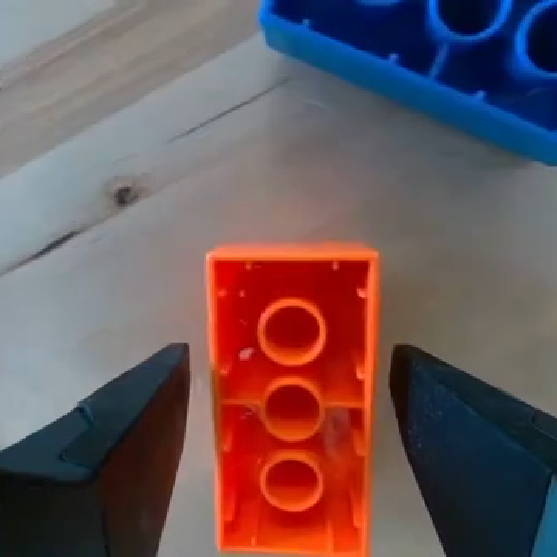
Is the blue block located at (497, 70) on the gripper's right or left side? right
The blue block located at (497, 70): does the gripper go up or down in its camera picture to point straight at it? up
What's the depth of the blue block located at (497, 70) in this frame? approximately 8.7 centimeters
